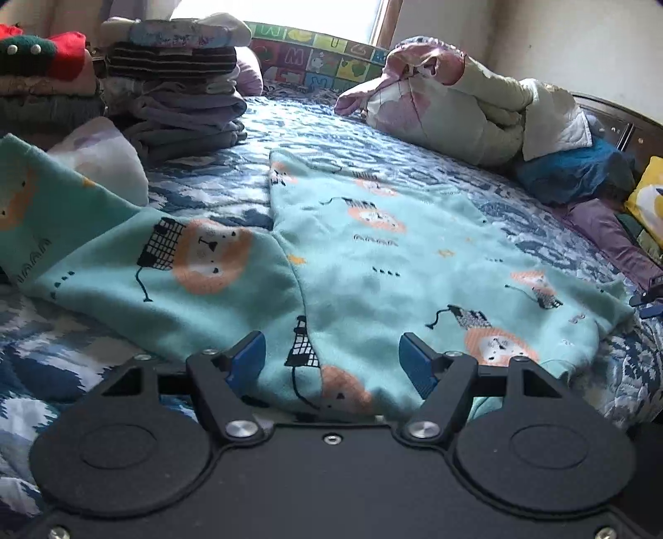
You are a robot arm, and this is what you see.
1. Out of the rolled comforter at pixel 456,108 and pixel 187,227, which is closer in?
Pixel 187,227.
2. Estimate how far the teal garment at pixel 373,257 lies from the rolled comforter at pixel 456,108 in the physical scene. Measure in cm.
83.3 cm.
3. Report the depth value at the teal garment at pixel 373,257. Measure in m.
0.254 m.
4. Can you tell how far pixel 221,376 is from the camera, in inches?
3.2 in.
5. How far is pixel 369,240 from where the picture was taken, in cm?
28.0 cm.
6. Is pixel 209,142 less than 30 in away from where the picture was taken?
Yes.
